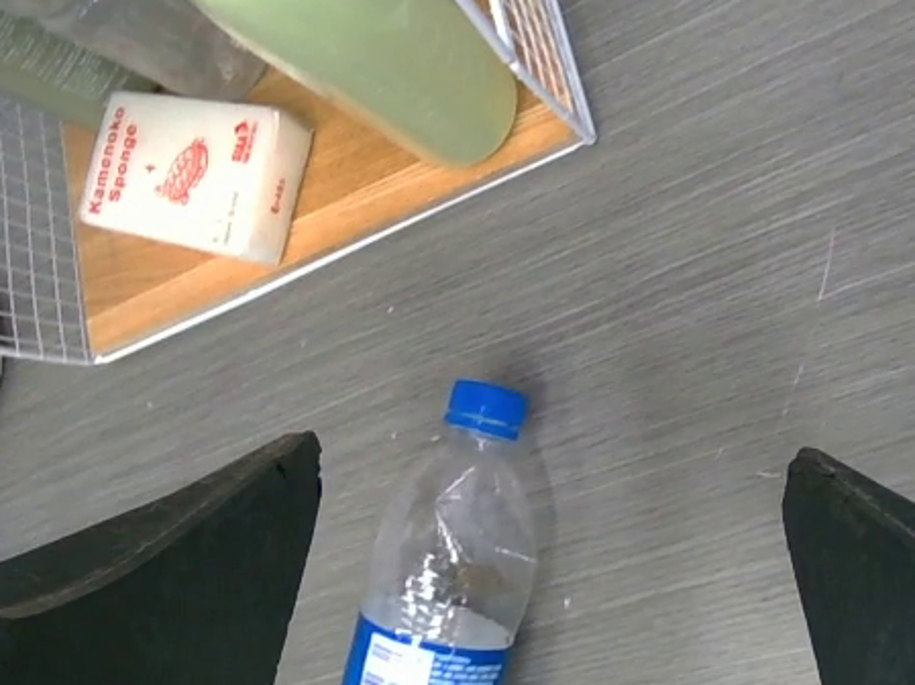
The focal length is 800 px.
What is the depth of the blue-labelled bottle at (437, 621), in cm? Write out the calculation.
Real size ≈ 5.8 cm
Opposite edges: (363, 604), (514, 640)
Size in the image = √((514 - 363)² + (640 - 604)²) = 155 px
Depth = focal length × real size / size in the image = 800 × 5.8 / 155 = 29.9 cm
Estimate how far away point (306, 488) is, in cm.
14.5
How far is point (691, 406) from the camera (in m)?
0.310
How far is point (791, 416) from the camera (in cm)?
29.6
